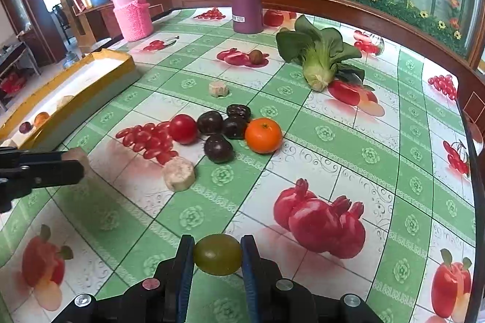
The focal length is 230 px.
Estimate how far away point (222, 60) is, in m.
0.32
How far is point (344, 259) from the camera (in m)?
0.15
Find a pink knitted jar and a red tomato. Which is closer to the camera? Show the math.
Pink knitted jar: pixel (131, 12), depth ≈ 36.9 cm
Red tomato: pixel (183, 128), depth ≈ 21.1 cm
Depths: 21.1 < 36.9
Closer: red tomato
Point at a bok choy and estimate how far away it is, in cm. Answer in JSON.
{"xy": [319, 52], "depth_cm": 24.0}
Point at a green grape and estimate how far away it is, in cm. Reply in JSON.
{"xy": [217, 254], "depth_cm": 10.8}
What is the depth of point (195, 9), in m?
0.49
